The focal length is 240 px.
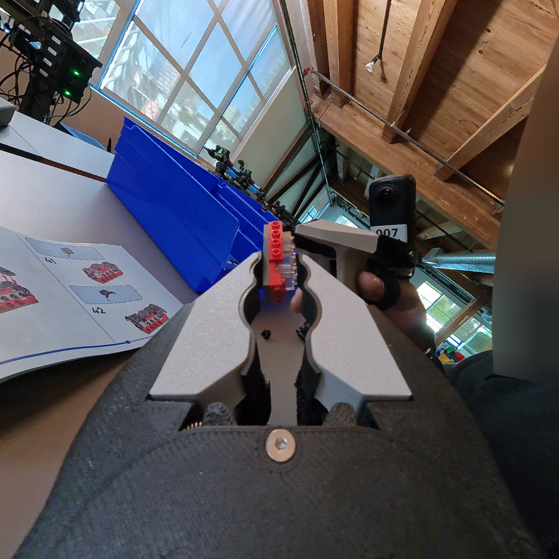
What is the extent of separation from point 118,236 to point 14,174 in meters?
0.108

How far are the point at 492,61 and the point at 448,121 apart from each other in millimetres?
1089

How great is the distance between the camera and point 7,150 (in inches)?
11.57

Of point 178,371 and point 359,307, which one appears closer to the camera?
point 178,371

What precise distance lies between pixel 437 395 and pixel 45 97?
69.21 inches

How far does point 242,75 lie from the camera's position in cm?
339.2

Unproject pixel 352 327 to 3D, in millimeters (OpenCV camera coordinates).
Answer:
(25, 17, 83)

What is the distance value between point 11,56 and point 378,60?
408.7cm

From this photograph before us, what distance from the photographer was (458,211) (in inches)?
172.68

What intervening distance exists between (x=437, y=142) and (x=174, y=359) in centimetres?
537.1

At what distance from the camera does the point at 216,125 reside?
365.6 centimetres

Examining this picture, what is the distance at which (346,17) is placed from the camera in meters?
3.097

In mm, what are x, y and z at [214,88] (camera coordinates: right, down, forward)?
(-850, -2488, 3215)

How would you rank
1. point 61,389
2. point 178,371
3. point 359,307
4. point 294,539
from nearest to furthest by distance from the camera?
point 294,539 → point 178,371 → point 359,307 → point 61,389

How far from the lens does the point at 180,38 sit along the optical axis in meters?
2.525

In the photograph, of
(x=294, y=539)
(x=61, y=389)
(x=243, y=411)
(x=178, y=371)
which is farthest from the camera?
(x=243, y=411)

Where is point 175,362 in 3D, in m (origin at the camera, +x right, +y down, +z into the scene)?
(-0.031, 0.025, 0.072)

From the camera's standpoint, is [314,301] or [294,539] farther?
[314,301]

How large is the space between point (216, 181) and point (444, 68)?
12.865ft

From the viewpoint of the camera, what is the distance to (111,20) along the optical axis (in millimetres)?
2032

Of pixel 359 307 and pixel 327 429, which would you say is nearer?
pixel 327 429

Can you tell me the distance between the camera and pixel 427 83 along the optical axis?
3.272m

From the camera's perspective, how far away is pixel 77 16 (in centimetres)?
126.3
